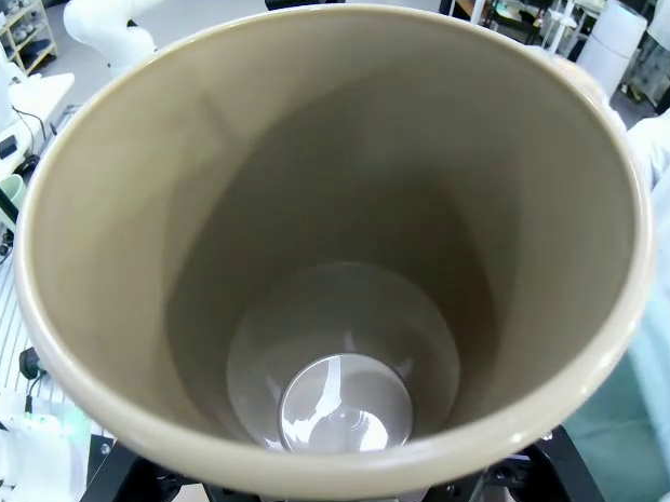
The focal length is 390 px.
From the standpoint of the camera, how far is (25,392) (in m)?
0.494

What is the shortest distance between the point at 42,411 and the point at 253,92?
0.660 meters

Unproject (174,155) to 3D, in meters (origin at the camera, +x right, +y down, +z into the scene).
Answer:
(-0.044, -0.026, 0.100)

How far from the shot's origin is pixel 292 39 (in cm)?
9.8

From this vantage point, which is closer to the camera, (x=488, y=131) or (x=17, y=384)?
(x=488, y=131)

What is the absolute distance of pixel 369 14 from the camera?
94mm

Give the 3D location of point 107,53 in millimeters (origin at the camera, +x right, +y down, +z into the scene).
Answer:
(-467, -408, 638)

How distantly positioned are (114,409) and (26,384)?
72.1 cm

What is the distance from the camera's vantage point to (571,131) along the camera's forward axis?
0.243ft

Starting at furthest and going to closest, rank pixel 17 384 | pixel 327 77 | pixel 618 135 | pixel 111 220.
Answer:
pixel 17 384, pixel 327 77, pixel 111 220, pixel 618 135

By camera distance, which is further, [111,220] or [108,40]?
[108,40]

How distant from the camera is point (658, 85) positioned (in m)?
2.509

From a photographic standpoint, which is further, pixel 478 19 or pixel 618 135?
pixel 478 19

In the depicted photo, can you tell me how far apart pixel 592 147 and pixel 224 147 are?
9.6 centimetres

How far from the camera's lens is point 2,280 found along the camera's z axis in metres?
0.618

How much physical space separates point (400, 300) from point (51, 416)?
25.36 inches

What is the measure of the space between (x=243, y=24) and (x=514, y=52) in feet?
0.233

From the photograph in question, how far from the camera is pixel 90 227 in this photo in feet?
0.253

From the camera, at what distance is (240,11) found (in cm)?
282.2

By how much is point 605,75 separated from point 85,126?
332.7cm

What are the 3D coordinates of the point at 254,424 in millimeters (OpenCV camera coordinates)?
(-29, 63, 131)

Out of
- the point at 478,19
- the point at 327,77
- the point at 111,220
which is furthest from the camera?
the point at 478,19

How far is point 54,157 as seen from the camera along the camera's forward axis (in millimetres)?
68
